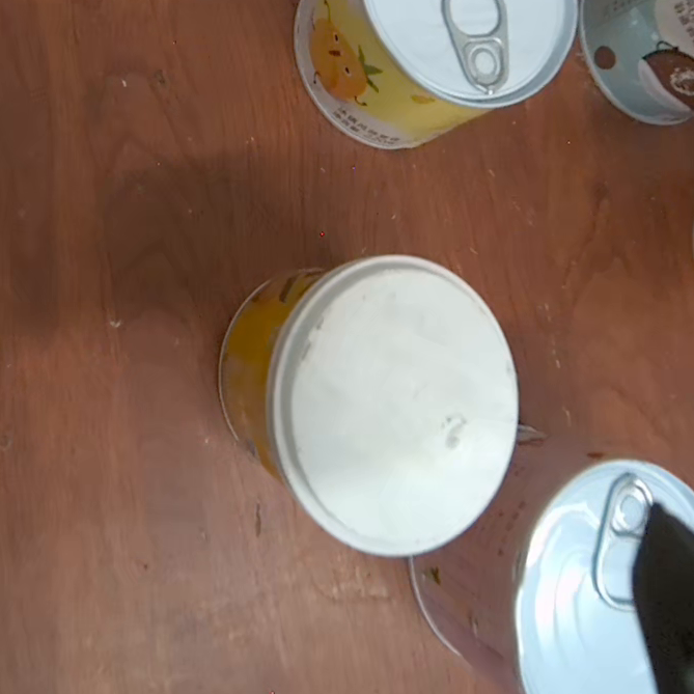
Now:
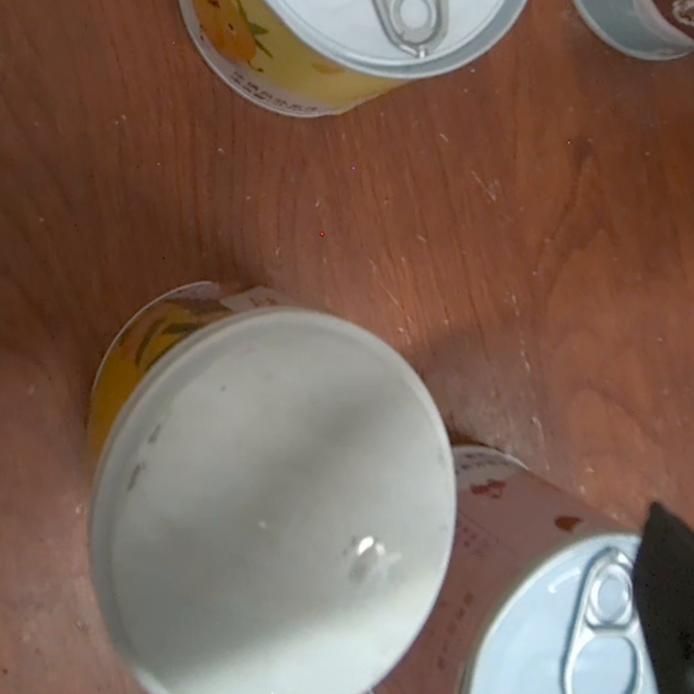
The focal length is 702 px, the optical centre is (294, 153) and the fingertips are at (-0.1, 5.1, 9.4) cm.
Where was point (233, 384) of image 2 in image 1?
[370, 296]
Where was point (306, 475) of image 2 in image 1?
[417, 365]
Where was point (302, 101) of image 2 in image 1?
[391, 131]
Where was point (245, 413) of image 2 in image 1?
[377, 317]
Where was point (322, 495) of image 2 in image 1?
[427, 380]
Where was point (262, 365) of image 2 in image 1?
[390, 286]
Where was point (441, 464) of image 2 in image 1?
[508, 375]
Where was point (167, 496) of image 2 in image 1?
[326, 365]
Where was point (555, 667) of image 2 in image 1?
[589, 560]
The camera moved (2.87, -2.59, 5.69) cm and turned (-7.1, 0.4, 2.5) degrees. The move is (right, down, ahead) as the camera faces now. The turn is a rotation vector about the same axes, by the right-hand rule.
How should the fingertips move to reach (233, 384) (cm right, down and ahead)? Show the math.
In image 1: (370, 296)
Lens distortion: small
With the camera's turn undone = (370, 296) rotated by (7.1, -0.4, -2.5) degrees = (368, 204)
Parallax in y = 204 - 384 = -180 px
Pixels from centre = 204 - 153 = 51 px
Depth = (focal length * move down - pixels from centre * move ahead) / parallax = (702 * (-2.59) - 51 * 5.69) / (-180) = (-1818.18 - 290.19) / (-180) = -2108.37 / (-180) = 11.7 cm
Right of the camera ≈ -1.0 cm
Down from the camera ≈ 3.6 cm
From the fingertips = (right, down, depth) - fingertips = (-1.0, 3.6, 11.7) - (-0.1, 5.1, 9.4) = (-0.9, -1.5, 2.3) cm
Would the fingertips close on that exact spot? no
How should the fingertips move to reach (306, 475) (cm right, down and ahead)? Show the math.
In image 1: (417, 365)
Lens distortion: small
With the camera's turn undone = (417, 365) rotated by (7.1, -0.4, -2.5) degrees = (416, 268)
Parallax in y = 268 - 475 = -207 px
Pixels from centre = 268 - 153 = 115 px
Depth = (focal length * move down - pixels from centre * move ahead) / parallax = (702 * (-2.59) - 115 * 5.69) / (-207) = (-1818.18 - 654.35) / (-207) = -2472.53 / (-207) = 11.9 cm
Right of the camera ≈ 0.2 cm
Down from the camera ≈ 5.1 cm
From the fingertips = (right, down, depth) - fingertips = (0.2, 5.1, 11.9) - (-0.1, 5.1, 9.4) = (0.3, 0.0, 2.5) cm
Would the fingertips close on that exact spot? no
